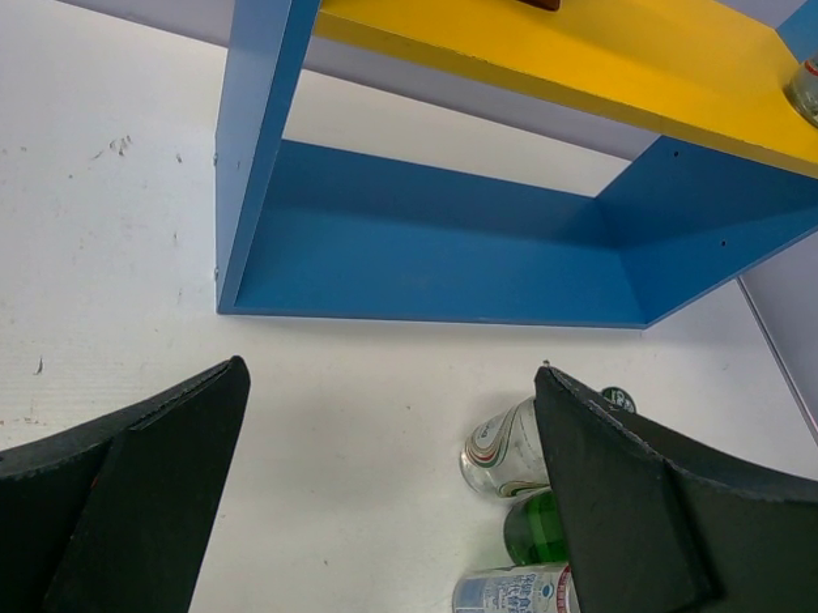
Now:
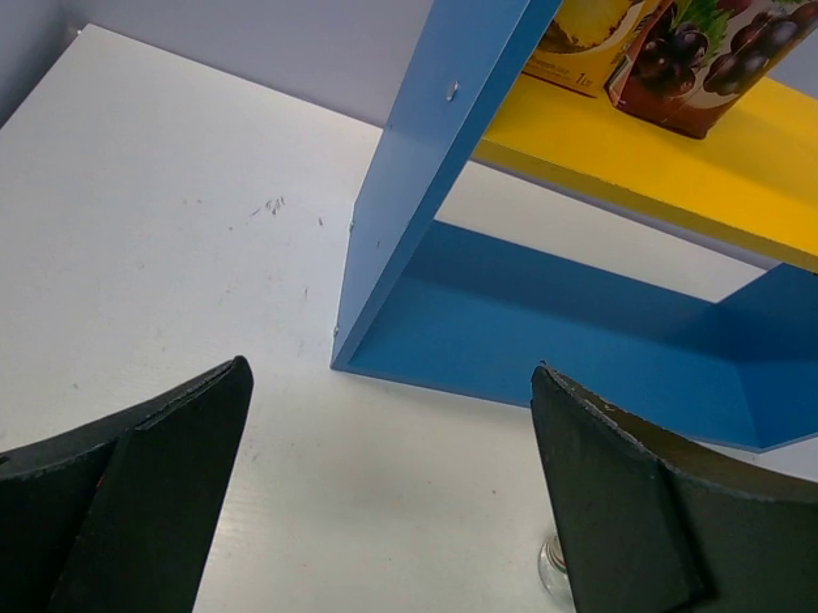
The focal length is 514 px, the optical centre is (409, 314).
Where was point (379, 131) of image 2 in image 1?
[224, 51]
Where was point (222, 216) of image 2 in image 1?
[57, 163]
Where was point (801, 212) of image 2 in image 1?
[654, 79]
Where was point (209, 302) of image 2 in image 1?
[60, 262]
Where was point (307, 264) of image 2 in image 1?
[171, 206]
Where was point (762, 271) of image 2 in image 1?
[629, 162]
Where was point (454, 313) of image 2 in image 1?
[341, 237]
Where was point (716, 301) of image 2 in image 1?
[594, 195]
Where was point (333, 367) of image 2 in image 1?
[220, 312]
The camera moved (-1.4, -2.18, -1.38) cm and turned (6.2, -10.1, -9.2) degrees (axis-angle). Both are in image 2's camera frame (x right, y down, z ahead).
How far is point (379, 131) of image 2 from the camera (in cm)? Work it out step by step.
In image 1: (224, 51)
Lens distortion: small
Without the rotation = (224, 51) rotated by (-6.2, 10.1, 9.2) degrees = (363, 109)
Disparity in y = 109 - 131 = -22 px
Pixels from centre = 109 - 314 = -205 px
Depth = (focal length * move down - pixels from centre * move ahead) / disparity = (514 * (-2.18) - (-205) * (-1.38)) / (-22) = (-1120.52 - 282.9) / (-22) = -1403.42 / (-22) = 63.8 cm
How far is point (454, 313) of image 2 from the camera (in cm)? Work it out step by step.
In image 1: (341, 237)
Lens distortion: small
Without the rotation = (341, 237) rotated by (-6.2, 10.1, 9.2) degrees = (440, 291)
Disparity in y = 291 - 313 = -22 px
Pixels from centre = 291 - 314 = -23 px
Depth = (focal length * move down - pixels from centre * move ahead) / disparity = (514 * (-2.18) - (-23) * (-1.38)) / (-22) = (-1120.52 - 31.74) / (-22) = -1152.26 / (-22) = 52.4 cm
